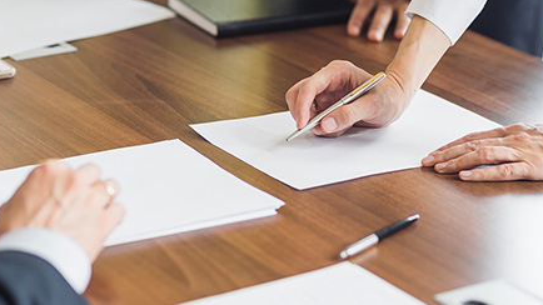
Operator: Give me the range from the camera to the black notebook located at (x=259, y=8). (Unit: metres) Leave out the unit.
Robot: 1.91
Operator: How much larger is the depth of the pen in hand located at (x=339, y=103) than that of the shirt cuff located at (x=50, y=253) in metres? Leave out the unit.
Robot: 0.33
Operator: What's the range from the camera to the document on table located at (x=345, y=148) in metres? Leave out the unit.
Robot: 1.51
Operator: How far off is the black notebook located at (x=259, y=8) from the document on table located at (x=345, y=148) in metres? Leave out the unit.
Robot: 0.44
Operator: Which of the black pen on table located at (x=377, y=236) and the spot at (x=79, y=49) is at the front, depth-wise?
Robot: black pen on table located at (x=377, y=236)
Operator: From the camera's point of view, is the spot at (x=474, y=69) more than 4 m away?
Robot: No.
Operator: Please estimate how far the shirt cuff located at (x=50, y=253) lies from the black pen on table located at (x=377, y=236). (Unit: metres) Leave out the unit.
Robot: 0.29
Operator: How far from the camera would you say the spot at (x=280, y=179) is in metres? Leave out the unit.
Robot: 1.43
